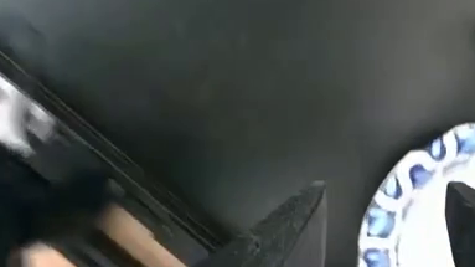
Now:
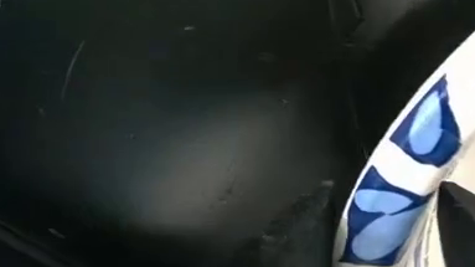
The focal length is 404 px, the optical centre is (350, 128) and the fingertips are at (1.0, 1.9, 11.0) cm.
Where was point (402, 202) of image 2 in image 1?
[383, 214]
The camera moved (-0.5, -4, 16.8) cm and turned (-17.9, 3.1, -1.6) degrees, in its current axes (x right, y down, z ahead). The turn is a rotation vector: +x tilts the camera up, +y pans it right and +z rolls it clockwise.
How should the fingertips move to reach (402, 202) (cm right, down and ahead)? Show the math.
Same point in image 1: (383, 214)
Lens distortion: small
With the camera's turn undone = (383, 214) rotated by (17.9, -3.1, 1.6) degrees = (360, 87)
Parallax in y = 87 - 202 = -115 px
Pixels from centre = 87 - 128 = -41 px
Depth = (focal length * move down - pixels from centre * move ahead) / parallax = (404 * (-4) - (-41) * 16.8) / (-115) = (-1616 - (-688.8)) / (-115) = -927.2 / (-115) = 8.1 cm
Right of the camera = (x - centre x) * depth / focal length = (402 - 350) * 8.1 / 404 = 1.0 cm
Down from the camera = (y - centre y) * depth / focal length = (202 - 128) * 8.1 / 404 = 1.5 cm
Offset = (right, down, depth) - fingertips = (1.0, 1.5, 8.1) - (1.0, 1.9, 11.0) = (0.0, -0.4, -2.9) cm
Between the fingers? maybe
